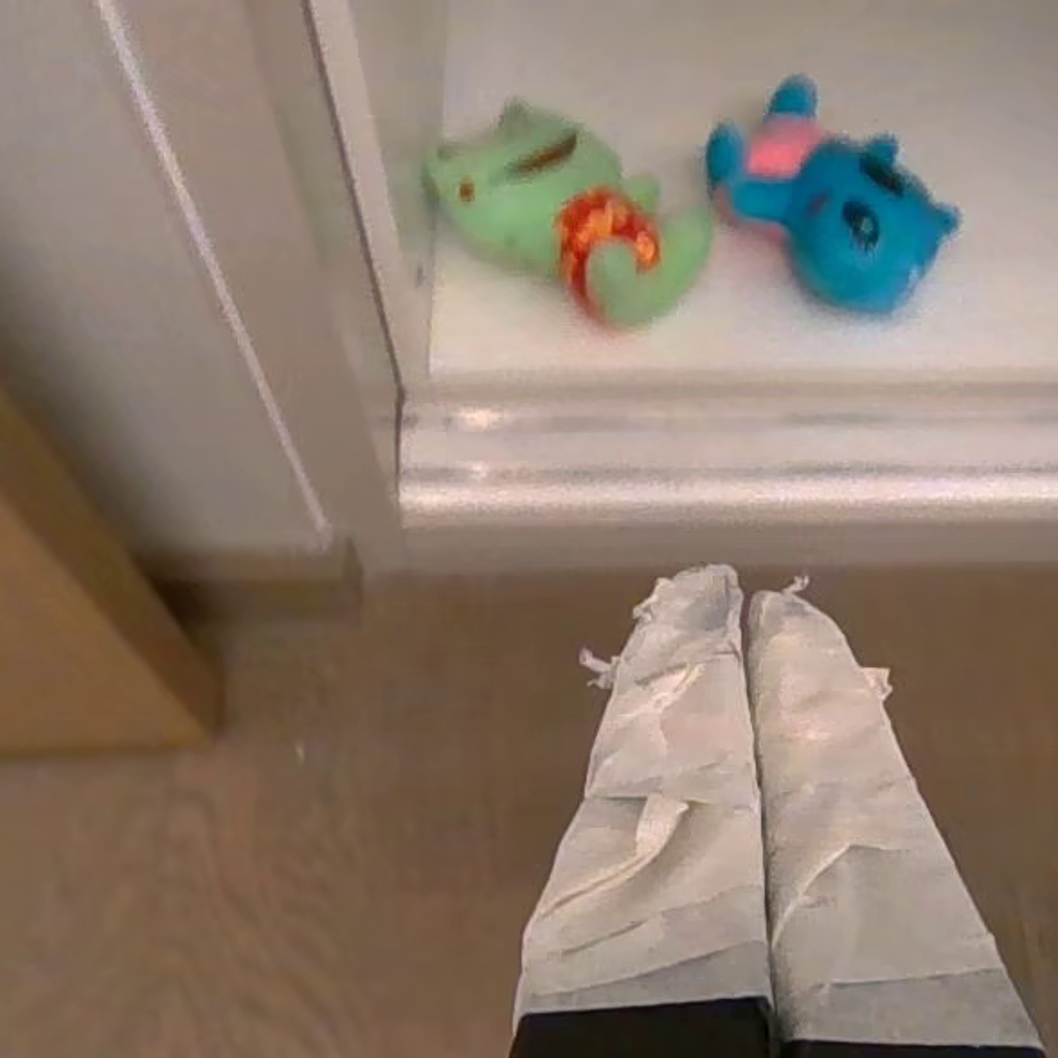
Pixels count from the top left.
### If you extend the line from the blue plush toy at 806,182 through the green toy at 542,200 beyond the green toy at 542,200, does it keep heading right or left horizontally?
Left

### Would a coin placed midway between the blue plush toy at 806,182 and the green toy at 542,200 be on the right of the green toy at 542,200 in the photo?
Yes

